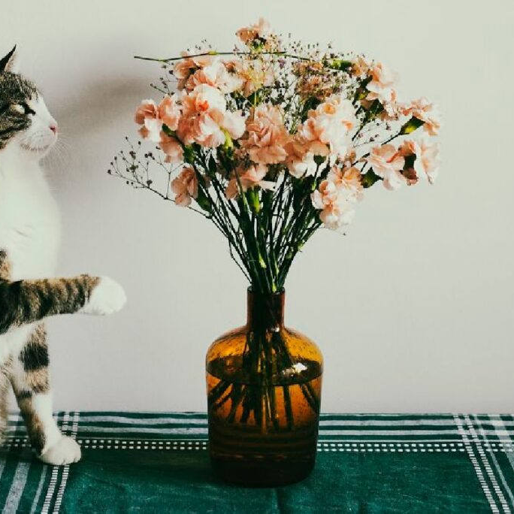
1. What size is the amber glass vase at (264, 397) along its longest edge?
0.6 feet
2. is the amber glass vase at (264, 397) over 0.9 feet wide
no
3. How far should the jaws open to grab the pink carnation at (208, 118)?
0.2 feet
